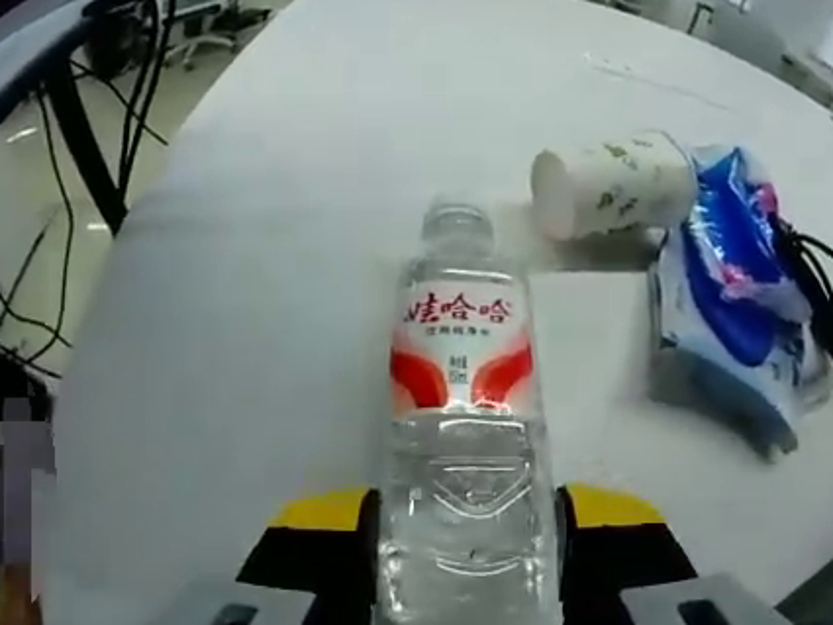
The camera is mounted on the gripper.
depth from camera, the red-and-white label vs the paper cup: closer
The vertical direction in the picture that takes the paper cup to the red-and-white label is down.
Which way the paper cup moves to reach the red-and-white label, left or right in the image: left.
